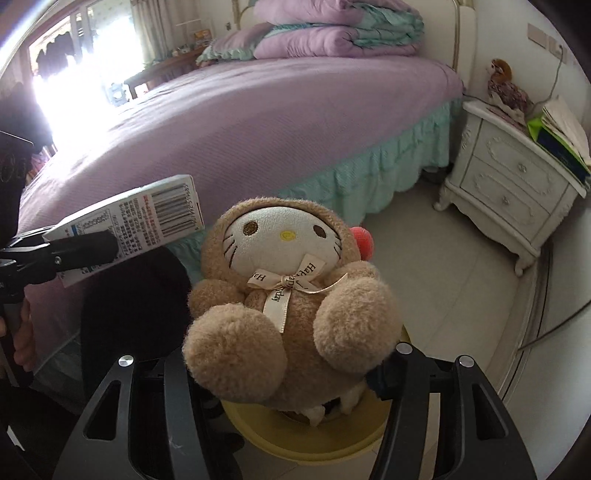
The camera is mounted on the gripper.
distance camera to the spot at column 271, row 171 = 0.322 m
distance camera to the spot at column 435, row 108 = 0.467 m
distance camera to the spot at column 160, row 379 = 0.061 m
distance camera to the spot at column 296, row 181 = 0.367 m
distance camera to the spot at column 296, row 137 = 0.311 m
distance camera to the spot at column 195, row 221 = 0.127 m
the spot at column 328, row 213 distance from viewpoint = 0.130 m
